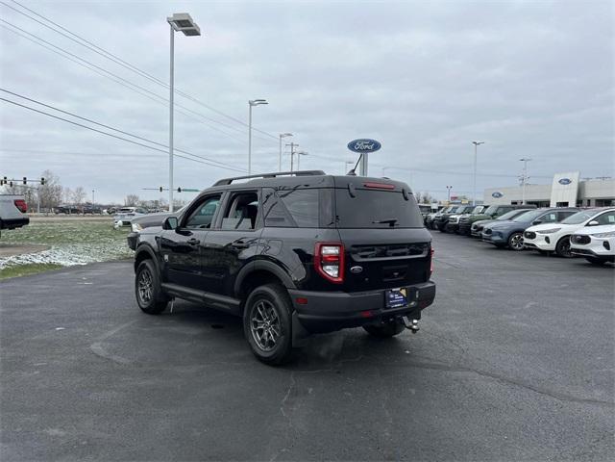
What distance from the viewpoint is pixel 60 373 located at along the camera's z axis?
4.52 metres

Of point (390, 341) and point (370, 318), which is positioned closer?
point (370, 318)

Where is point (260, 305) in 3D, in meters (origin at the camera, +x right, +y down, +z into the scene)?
(-0.52, 0.82, 4.95)

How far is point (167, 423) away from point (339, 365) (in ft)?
6.50

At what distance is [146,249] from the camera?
23.1 feet

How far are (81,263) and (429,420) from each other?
41.4ft

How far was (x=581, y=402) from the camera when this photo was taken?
3.96 metres

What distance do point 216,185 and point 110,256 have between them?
10.8 meters

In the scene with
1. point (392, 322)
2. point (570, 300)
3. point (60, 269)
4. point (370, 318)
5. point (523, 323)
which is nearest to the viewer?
point (370, 318)

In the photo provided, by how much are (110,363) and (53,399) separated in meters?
0.94

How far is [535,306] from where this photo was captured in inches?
308

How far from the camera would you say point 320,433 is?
3389 mm

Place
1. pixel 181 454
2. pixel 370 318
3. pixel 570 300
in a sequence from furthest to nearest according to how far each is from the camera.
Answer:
pixel 570 300, pixel 370 318, pixel 181 454

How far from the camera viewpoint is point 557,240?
15.3 meters

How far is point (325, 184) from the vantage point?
15.0 feet

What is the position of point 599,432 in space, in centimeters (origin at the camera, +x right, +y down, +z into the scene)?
(224, 155, 343)

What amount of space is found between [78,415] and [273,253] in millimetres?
2235

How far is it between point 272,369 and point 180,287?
2.23m

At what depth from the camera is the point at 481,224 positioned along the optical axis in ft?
72.3

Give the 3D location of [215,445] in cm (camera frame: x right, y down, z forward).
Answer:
(-66, 154, 322)

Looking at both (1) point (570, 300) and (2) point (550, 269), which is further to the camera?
(2) point (550, 269)

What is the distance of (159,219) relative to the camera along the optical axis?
47.0 ft

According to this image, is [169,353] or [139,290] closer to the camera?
[169,353]
